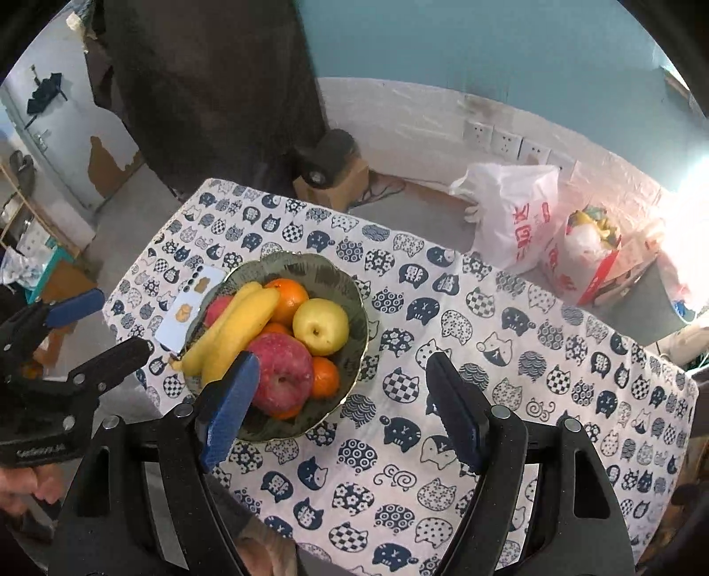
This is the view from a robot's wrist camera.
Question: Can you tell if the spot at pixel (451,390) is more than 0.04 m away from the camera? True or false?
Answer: True

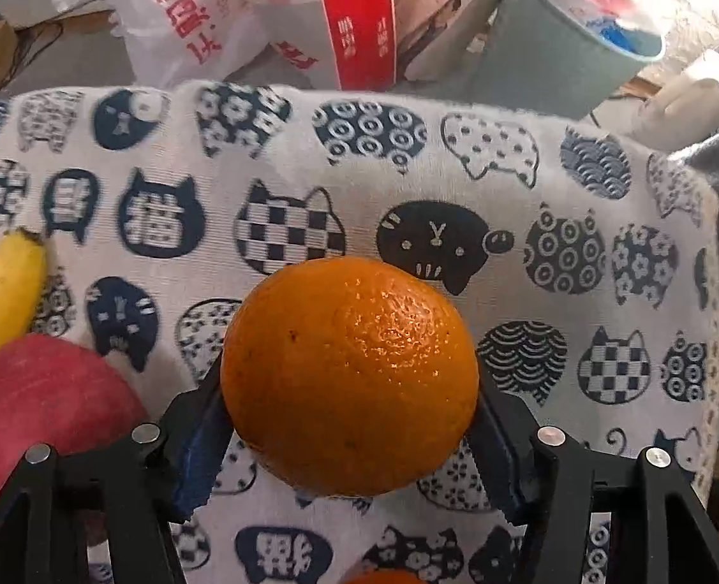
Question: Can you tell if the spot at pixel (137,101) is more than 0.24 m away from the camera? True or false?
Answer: False

